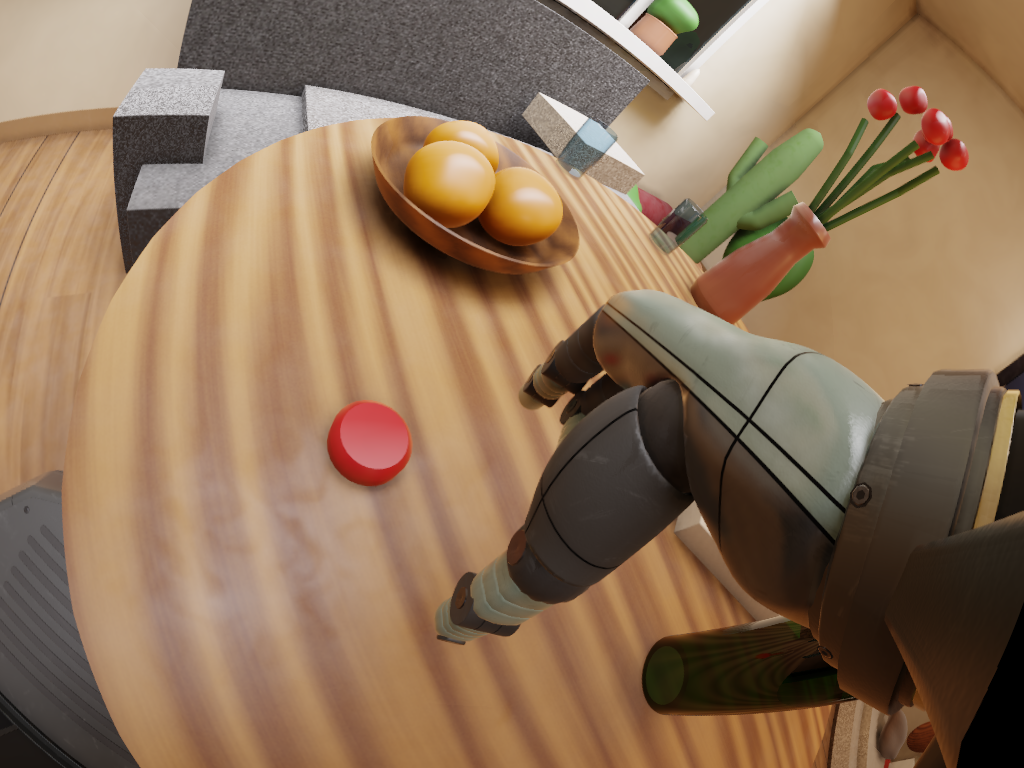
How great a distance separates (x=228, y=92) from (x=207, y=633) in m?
1.061

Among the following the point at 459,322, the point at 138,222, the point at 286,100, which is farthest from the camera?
the point at 286,100

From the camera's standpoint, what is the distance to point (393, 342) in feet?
1.008

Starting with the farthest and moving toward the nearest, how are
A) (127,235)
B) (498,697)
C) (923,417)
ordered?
(127,235)
(498,697)
(923,417)

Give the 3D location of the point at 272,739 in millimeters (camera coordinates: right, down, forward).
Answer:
(-125, 185, 130)

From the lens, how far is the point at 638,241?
0.739 m

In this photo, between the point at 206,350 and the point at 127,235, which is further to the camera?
the point at 127,235

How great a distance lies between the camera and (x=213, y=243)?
25.1cm

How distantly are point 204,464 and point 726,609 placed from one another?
0.496 m

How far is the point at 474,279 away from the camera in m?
0.399

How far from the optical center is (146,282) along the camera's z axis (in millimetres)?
204

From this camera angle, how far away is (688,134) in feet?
5.812

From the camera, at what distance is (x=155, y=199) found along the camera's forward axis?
42.6 cm

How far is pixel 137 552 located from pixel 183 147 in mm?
686

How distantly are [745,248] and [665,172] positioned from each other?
171.3 centimetres

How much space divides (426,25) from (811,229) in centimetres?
95.6

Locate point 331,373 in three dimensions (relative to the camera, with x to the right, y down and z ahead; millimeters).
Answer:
(-124, -7, 264)

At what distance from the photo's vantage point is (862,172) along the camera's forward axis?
1.589 metres

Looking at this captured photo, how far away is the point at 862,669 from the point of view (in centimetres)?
3.4

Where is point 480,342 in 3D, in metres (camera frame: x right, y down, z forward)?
(-0.028, -0.037, 0.360)

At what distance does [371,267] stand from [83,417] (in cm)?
25.7

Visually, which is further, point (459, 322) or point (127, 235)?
point (127, 235)

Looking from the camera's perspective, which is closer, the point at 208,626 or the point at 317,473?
the point at 208,626
